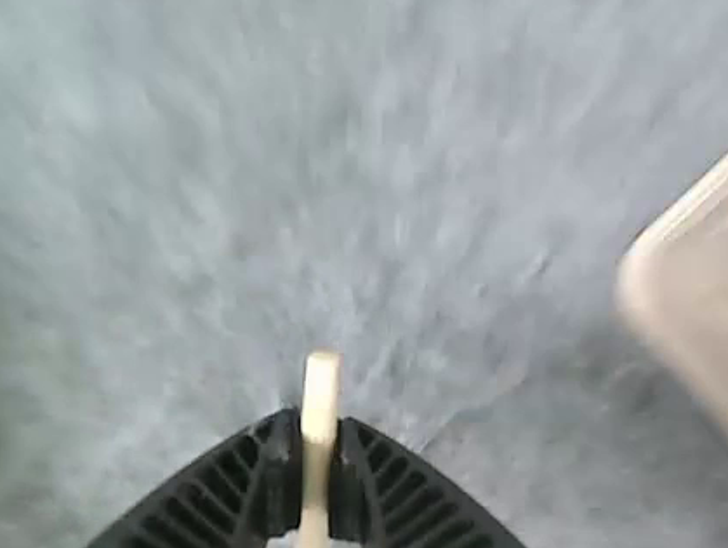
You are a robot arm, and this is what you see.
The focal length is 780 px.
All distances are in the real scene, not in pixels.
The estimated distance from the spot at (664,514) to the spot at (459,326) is 0.081 meters.
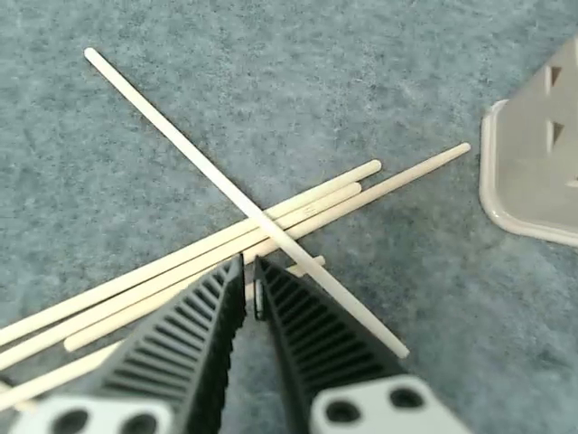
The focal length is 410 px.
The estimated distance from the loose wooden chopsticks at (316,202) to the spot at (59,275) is 0.108 meters.
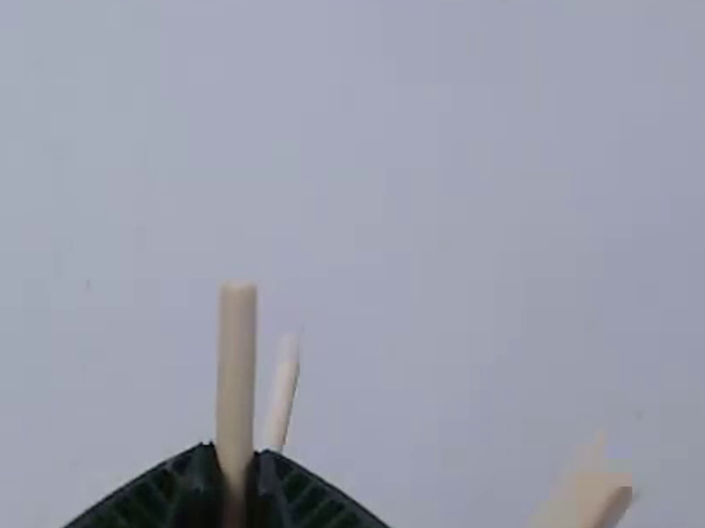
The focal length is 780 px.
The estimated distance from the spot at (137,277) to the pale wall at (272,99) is 0.104 meters.
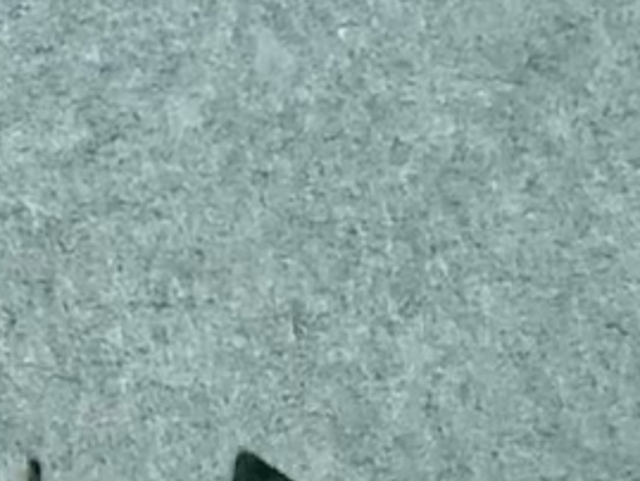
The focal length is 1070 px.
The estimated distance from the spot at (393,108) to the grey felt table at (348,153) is 0.017 meters.
